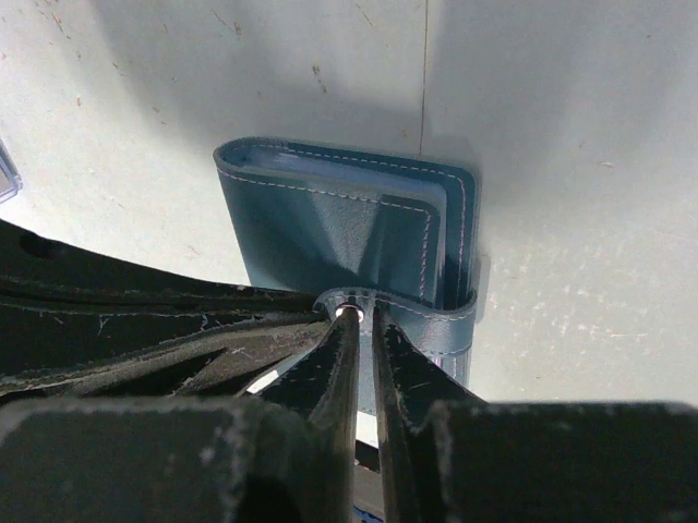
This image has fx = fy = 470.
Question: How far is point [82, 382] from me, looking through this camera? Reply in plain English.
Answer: 0.105 m from the camera.

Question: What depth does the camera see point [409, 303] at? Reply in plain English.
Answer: About 0.138 m from the camera.

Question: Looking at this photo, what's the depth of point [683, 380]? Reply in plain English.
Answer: About 0.130 m from the camera.

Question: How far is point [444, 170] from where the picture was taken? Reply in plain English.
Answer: Estimated at 0.122 m.

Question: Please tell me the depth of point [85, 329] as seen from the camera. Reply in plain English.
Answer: That's 0.104 m.

